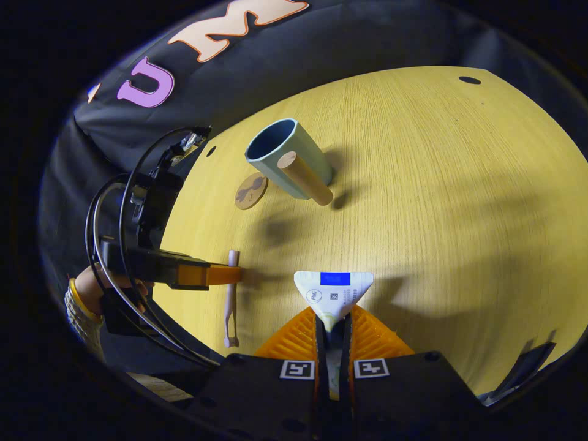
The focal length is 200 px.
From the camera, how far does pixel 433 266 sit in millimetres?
133

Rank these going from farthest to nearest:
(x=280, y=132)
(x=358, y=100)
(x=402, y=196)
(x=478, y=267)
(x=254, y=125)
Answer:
(x=254, y=125), (x=358, y=100), (x=280, y=132), (x=402, y=196), (x=478, y=267)

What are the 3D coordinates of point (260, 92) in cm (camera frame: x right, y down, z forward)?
(-12.8, -44.5, 48.9)

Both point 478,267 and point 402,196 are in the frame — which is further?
point 402,196

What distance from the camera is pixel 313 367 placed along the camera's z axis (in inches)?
2.30

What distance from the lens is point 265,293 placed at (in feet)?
0.760

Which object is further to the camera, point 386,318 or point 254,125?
point 254,125

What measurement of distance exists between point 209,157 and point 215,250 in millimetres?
422

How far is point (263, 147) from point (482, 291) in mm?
286

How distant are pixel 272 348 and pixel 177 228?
0.556m

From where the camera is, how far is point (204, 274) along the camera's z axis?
196mm

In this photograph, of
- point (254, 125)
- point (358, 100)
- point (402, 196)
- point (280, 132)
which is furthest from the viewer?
point (254, 125)

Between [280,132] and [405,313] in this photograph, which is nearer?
[405,313]

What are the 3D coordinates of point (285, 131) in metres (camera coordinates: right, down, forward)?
(-0.015, -0.122, 0.220)

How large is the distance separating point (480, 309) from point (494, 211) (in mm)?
104

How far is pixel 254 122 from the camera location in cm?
51.9

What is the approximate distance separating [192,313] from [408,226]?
1.382ft

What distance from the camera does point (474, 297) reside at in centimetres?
9.7

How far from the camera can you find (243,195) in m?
0.348

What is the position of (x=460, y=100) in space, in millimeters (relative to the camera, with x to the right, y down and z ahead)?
(247, -230, 170)

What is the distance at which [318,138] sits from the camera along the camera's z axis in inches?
11.88

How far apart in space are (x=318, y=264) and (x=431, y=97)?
346mm

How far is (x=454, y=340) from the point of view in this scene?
0.298ft
